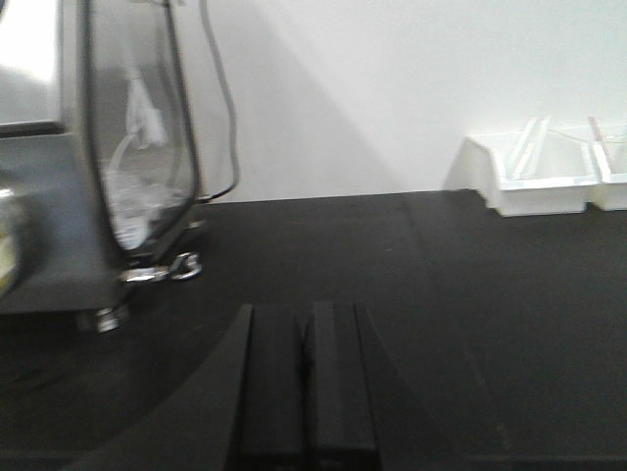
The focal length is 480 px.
Q: From the camera's point of view, is the surface at x=134, y=373 or the surface at x=558, y=132 farther away?
(A) the surface at x=134, y=373 (B) the surface at x=558, y=132
A: B
Q: Find the real distance, not the image one, between the surface at x=134, y=373 and the surface at x=212, y=76.
(A) 0.47 metres (B) 0.68 metres (C) 1.00 metres
A: B
Q: Distance of the surface at x=241, y=267 from camera < 0.4 metres?
(A) Yes (B) No
A: B
